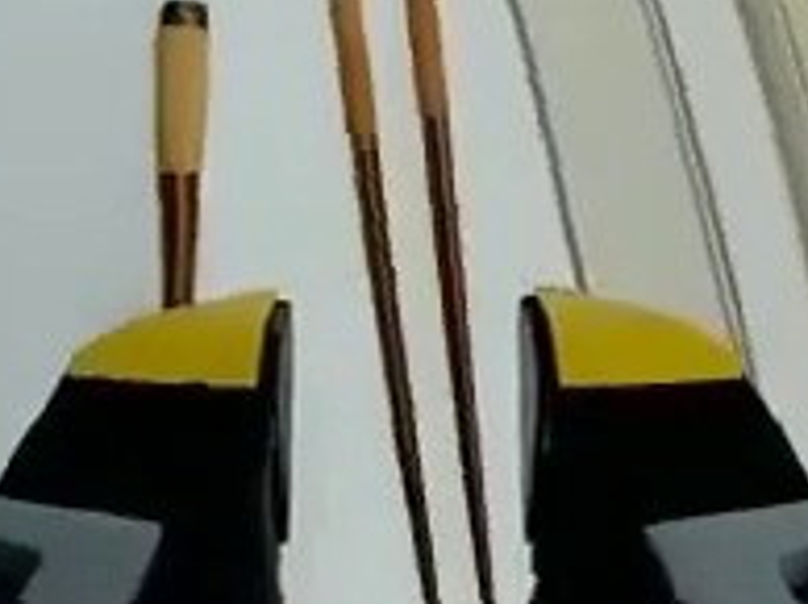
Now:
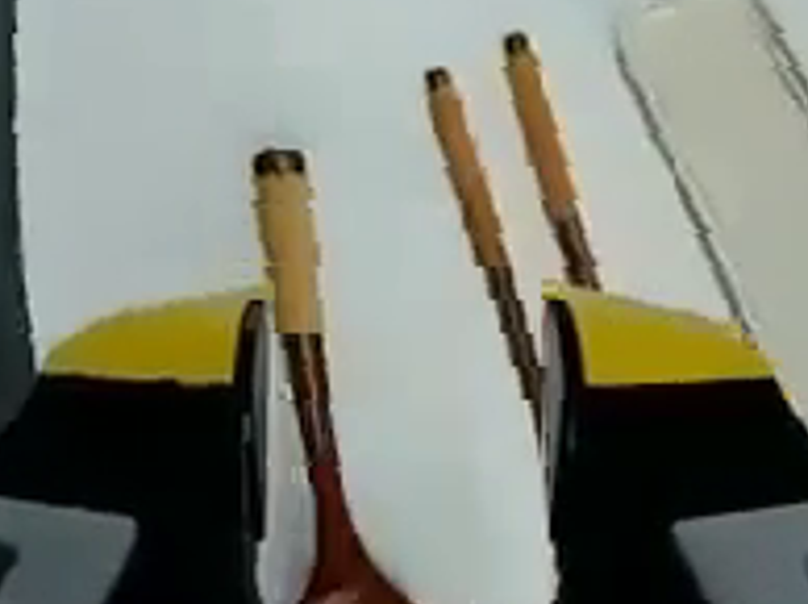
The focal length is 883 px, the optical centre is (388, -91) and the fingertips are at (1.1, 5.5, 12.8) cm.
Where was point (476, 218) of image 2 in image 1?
[353, 96]
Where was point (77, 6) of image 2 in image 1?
out of view
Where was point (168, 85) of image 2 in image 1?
out of view
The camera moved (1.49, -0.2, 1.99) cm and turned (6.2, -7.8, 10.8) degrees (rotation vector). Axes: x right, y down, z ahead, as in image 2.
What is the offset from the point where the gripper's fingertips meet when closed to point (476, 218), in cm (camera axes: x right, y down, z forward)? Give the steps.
In image 1: (353, 96)
Lens distortion: too large to triangulate
Depth ≈ 24.3 cm
Right of the camera ≈ 2.5 cm
Down from the camera ≈ 8.9 cm
From the fingertips = (right, down, depth) − fingertips = (2.5, 8.9, 24.3) − (1.1, 5.5, 12.8) = (1.4, 3.4, 11.5) cm
Would the fingertips close on that exact spot? no
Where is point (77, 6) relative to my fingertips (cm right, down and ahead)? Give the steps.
In image 1: out of view, so can't triangulate
Depth ≈ 28.7 cm
Right of the camera ≈ -10.6 cm
Down from the camera ≈ 3.3 cm
From the fingertips = (right, down, depth) − fingertips = (-10.6, 3.3, 28.7) − (1.1, 5.5, 12.8) = (-11.7, -2.2, 15.9) cm
Would the fingertips close on that exact spot? no
